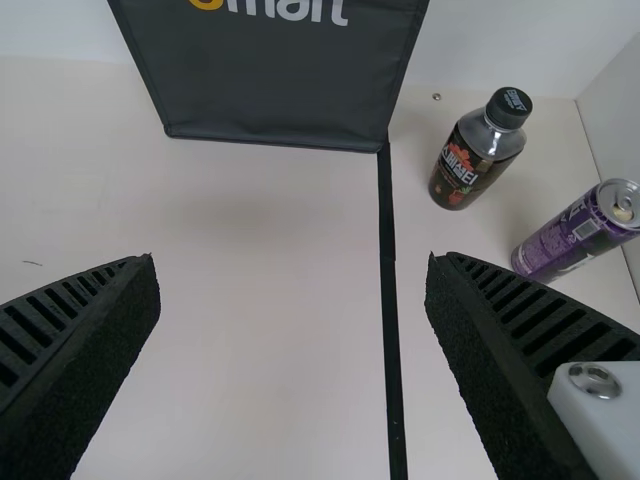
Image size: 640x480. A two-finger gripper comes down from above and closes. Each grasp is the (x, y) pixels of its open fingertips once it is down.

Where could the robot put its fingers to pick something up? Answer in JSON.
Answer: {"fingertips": [[459, 109], [534, 147]]}

